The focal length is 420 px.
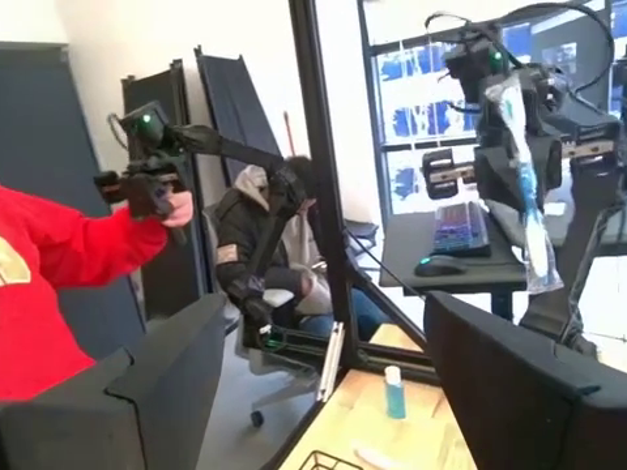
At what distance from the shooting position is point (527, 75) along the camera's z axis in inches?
17.22

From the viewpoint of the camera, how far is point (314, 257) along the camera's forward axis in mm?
1783

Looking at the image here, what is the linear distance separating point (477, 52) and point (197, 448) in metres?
0.485

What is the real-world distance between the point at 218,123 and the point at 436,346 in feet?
9.473

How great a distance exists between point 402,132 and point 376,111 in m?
0.293

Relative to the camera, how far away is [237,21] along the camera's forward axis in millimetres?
3035

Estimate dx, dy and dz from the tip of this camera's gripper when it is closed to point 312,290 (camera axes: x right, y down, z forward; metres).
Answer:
(-0.010, 0.196, 1.528)

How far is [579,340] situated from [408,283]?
0.450 metres

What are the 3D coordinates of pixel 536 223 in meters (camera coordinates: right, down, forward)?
(0.200, -0.010, 0.389)

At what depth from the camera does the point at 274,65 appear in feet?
10.296

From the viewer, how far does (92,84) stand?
3149mm

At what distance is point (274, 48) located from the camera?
3.095m

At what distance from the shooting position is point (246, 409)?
6.817 ft

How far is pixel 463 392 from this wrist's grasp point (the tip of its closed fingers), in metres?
0.036

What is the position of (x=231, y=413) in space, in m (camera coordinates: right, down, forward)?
(-0.406, 0.882, 2.064)

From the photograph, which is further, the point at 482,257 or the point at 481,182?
the point at 482,257

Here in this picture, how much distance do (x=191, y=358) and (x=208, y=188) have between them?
10.064 ft

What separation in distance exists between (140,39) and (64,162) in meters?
1.472

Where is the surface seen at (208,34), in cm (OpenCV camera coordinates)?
(-74.3, -141.3, 292.3)

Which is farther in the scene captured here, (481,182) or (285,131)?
(285,131)

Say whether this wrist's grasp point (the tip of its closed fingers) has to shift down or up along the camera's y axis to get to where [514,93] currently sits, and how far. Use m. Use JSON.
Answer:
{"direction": "up", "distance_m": 0.152}

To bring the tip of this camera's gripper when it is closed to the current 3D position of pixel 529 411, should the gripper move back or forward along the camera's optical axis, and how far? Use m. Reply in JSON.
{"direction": "back", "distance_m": 0.040}

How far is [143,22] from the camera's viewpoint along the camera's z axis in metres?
2.929

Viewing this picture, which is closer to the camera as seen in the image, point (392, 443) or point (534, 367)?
point (534, 367)

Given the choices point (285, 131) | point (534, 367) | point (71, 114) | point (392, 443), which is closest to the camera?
point (534, 367)

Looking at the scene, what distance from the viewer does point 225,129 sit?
112.26 inches

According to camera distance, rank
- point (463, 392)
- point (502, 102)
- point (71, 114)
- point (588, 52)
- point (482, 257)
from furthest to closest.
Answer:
point (71, 114), point (482, 257), point (588, 52), point (502, 102), point (463, 392)
